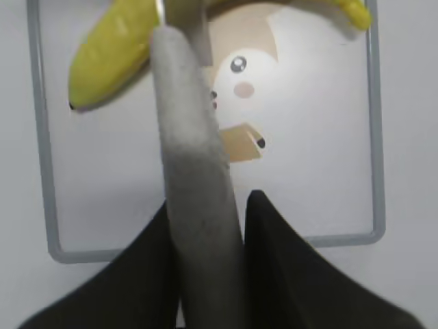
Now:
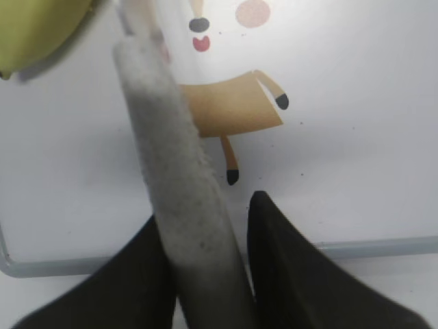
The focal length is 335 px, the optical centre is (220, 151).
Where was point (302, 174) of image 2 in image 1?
[272, 191]
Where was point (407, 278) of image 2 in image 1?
[342, 268]
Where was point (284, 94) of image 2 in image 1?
[262, 139]
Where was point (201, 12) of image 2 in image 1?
[213, 87]
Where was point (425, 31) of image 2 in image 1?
[344, 106]
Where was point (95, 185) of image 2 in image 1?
[132, 194]
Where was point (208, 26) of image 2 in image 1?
[216, 96]
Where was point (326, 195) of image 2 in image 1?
[288, 205]
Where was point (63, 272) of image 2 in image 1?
[99, 260]
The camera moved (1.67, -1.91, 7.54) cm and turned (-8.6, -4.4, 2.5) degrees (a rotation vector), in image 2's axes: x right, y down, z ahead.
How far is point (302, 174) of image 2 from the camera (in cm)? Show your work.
In image 1: (272, 191)
Lens distortion: small
Without the rotation = (272, 191) rotated by (8.6, 4.4, -2.5) degrees = (299, 138)
Parallax in y = 138 - 174 = -36 px
Pixels from centre = 138 - 151 = -13 px
Depth = (focal length * move down - pixels from centre * move ahead) / parallax = (335 * (-1.91) - (-13) * 7.54) / (-36) = (-639.85 - (-98.02)) / (-36) = -541.83 / (-36) = 15.1 cm
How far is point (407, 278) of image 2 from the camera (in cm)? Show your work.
In image 1: (342, 268)
Lens distortion: small
Without the rotation = (342, 268) rotated by (8.6, 4.4, -2.5) degrees = (371, 211)
Parallax in y = 211 - 278 = -67 px
Pixels from centre = 211 - 151 = 60 px
Depth = (focal length * move down - pixels from centre * move ahead) / parallax = (335 * (-1.91) - 60 * 7.54) / (-67) = (-639.85 - 452.4) / (-67) = -1092.25 / (-67) = 16.3 cm
